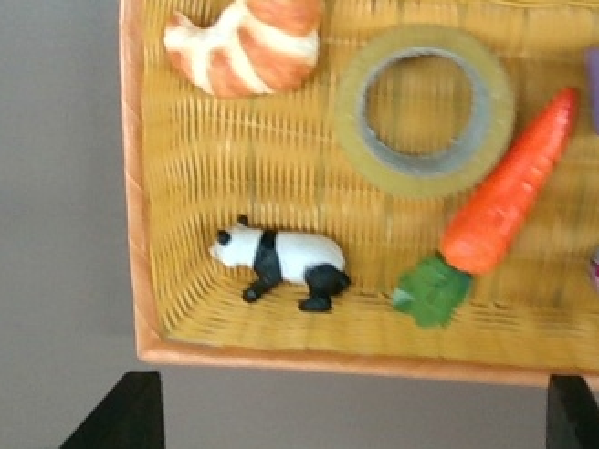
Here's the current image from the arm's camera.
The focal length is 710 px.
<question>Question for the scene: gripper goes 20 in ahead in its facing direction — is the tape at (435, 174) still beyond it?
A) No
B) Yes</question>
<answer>A</answer>
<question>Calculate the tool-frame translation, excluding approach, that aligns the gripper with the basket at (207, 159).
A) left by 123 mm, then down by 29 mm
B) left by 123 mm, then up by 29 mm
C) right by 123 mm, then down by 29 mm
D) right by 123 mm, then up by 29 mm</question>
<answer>B</answer>
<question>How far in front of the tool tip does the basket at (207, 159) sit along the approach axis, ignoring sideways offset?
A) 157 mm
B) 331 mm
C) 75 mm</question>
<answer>B</answer>
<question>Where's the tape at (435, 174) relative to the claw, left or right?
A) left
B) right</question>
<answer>B</answer>
